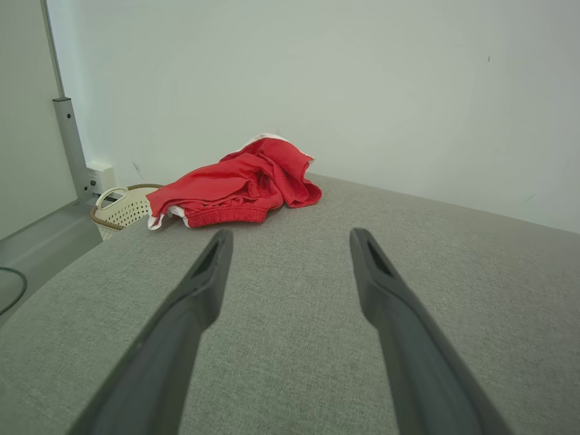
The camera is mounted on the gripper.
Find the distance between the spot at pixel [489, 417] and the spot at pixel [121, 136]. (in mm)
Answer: About 979 millimeters, straight-line.
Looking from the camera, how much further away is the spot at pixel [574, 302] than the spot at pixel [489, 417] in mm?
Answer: Around 237 millimeters deeper.
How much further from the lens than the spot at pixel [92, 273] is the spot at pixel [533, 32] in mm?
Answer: I'd say 202 millimeters.
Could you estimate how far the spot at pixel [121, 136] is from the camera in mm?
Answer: I'd estimate 833 millimeters.
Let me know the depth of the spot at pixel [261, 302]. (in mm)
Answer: 265 millimeters.
